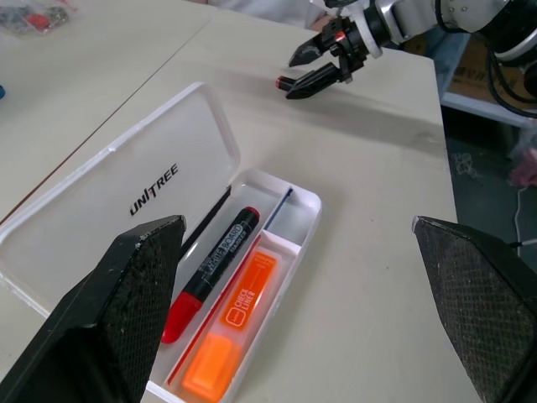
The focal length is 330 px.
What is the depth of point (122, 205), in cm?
21.4
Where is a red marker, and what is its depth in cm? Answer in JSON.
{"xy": [207, 274], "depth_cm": 24.3}
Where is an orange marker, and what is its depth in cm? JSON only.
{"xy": [210, 374], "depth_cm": 20.4}
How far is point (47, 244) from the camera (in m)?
0.175
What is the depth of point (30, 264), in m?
0.168
